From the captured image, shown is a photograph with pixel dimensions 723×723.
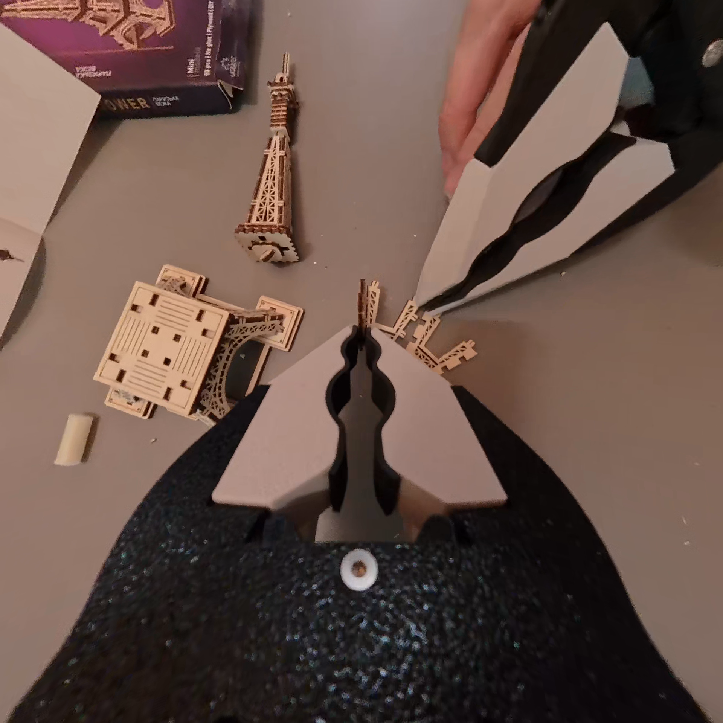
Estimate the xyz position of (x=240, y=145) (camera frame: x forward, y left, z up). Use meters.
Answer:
(0.182, 0.073, 0.130)

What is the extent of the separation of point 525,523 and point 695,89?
5.57 inches

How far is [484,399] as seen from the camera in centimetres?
15.9

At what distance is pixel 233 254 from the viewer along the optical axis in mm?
174

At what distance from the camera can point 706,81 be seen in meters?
0.091

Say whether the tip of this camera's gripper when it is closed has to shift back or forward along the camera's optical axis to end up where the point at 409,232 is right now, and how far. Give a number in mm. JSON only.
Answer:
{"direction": "forward", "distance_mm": 19}

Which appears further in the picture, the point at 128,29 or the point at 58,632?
the point at 128,29

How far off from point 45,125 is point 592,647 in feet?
0.955

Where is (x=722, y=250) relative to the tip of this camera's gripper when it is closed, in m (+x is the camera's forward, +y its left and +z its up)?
(0.010, -0.194, 0.045)

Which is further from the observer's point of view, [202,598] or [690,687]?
[690,687]

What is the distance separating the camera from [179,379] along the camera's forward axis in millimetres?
128

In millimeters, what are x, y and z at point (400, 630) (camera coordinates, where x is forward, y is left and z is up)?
(43, -6, -39)

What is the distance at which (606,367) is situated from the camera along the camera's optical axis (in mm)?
158

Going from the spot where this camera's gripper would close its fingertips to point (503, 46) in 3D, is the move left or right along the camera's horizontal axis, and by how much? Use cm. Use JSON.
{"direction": "right", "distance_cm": 5.4}

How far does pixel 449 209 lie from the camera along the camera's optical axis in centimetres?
12.1

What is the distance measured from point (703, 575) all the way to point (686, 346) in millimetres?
111

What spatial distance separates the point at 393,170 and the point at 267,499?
0.605 ft

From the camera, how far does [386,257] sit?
171 millimetres

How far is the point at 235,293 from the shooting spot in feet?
0.561

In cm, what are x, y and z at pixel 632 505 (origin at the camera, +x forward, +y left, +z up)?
(15.0, -13.4, -7.1)

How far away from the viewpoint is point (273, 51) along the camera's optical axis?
18.9 centimetres

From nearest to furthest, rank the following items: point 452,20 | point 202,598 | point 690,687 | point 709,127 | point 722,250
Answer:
point 202,598, point 709,127, point 690,687, point 722,250, point 452,20

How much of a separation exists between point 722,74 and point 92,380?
28.4 centimetres

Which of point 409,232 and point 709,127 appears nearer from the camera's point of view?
point 709,127

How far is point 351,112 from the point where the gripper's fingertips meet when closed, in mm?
139

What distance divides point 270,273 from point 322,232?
38mm

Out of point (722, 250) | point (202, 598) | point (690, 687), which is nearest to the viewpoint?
point (202, 598)
